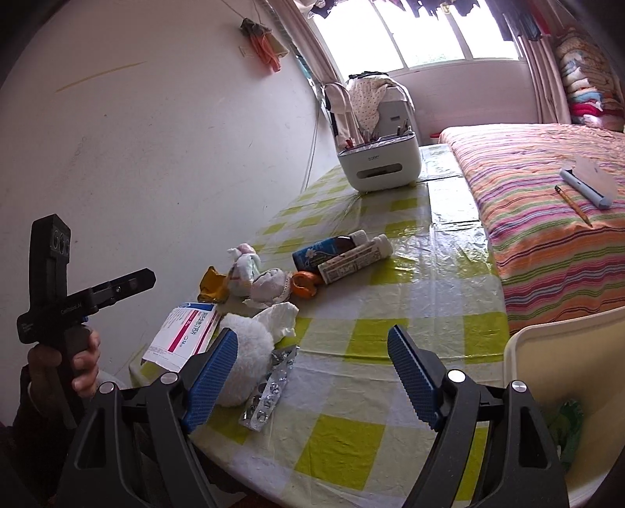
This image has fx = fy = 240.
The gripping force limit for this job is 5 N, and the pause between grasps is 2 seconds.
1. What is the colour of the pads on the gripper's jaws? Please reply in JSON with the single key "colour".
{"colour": "blue"}
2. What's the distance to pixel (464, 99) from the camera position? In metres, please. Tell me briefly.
About 1.698 meters from the camera.
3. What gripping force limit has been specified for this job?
5 N
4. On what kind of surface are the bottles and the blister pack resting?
They are resting on a table covered with a checked green and white tablecloth.
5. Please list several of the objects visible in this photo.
Medicine box, blister pack, bottles, soft toys, bin, bed
